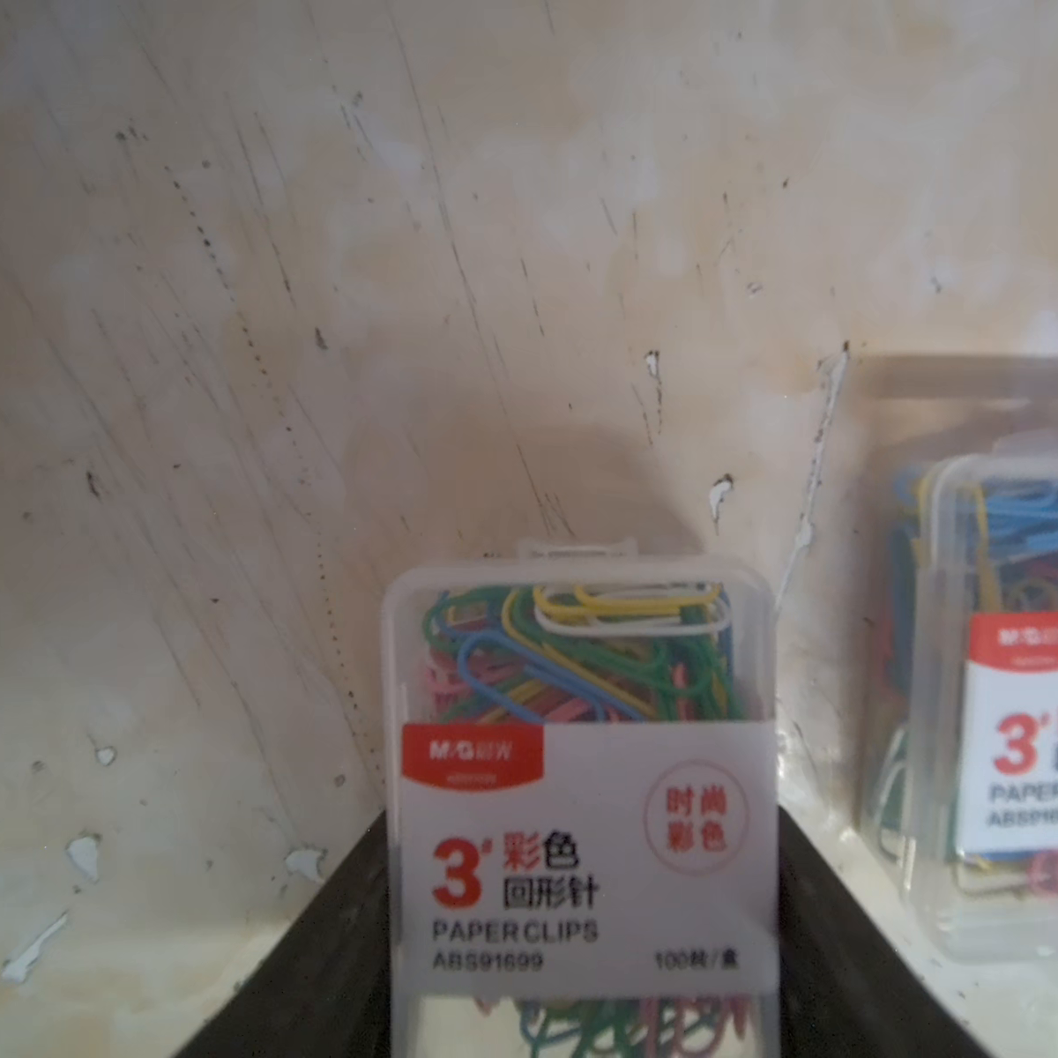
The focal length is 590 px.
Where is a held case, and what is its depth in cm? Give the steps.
Pixel: (583, 805)
Opposite edges: (387, 805), (776, 799)
Span in the image = √((776 − 387)² + (805 − 799)²) = 389 px
Real span ≈ 4.7 cm
Depth = focal length × real span / span in the image = 590 × 4.7 / 389 = 7.1 cm
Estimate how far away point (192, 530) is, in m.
0.092
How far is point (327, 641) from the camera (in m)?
0.096
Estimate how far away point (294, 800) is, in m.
0.099
